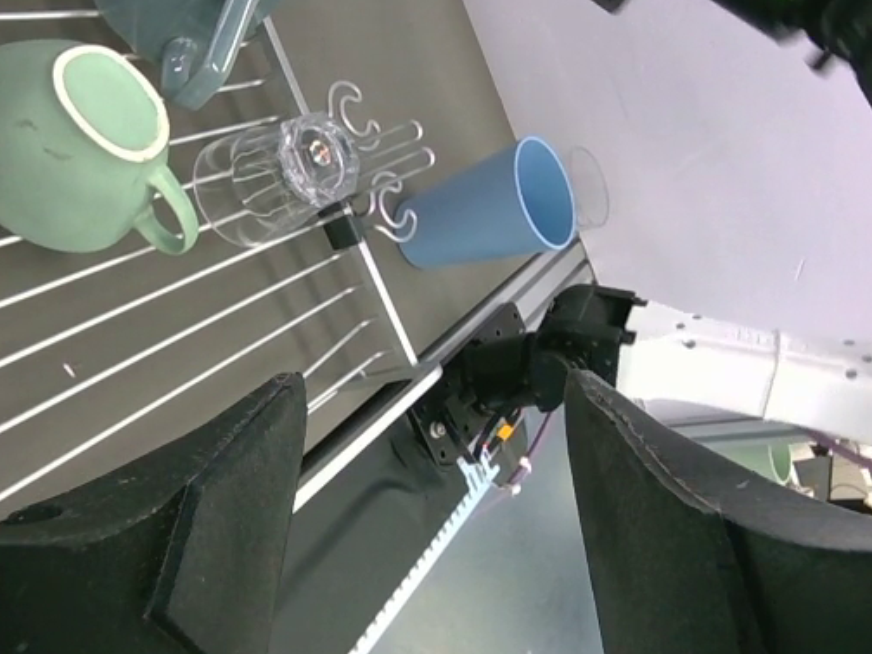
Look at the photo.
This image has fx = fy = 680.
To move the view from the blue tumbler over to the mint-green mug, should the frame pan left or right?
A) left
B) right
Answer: A)
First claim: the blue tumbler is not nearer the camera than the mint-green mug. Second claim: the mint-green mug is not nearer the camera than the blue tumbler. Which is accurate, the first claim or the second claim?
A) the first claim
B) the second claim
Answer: A)
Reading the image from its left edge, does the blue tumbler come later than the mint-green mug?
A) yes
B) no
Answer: A)
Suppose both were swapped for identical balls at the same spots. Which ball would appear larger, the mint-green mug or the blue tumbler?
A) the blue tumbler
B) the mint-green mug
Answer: B)
